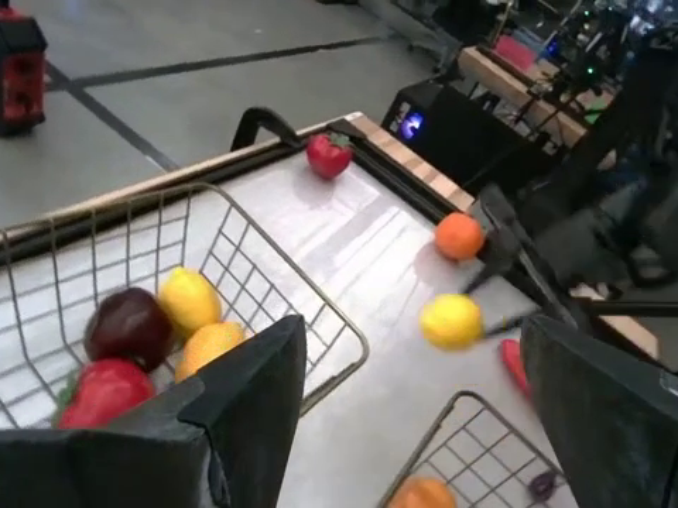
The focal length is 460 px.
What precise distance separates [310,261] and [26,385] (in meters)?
0.327

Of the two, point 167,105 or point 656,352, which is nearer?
point 656,352

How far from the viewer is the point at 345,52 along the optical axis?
159.33 inches

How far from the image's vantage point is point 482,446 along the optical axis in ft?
1.676

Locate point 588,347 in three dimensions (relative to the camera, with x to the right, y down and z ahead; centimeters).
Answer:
(4.7, 1.8, 8.2)

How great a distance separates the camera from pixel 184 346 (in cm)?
44.5

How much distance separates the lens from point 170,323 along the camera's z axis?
0.396m

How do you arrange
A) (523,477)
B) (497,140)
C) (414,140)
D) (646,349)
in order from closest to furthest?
(523,477), (646,349), (497,140), (414,140)

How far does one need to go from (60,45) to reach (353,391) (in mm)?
2581

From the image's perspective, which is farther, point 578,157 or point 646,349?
point 646,349

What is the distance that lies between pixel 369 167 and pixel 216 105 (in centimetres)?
197.7

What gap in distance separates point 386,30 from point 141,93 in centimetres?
355.9

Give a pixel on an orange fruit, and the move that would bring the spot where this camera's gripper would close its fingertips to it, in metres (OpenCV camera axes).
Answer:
(459,236), offset (0.174, -0.048, 0.606)

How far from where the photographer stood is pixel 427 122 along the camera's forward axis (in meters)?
2.148

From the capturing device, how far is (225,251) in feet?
1.837

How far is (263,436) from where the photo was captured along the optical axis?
0.254 ft

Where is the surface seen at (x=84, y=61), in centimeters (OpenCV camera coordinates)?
(-124.3, -94.5, 232.7)

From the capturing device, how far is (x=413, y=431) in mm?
490
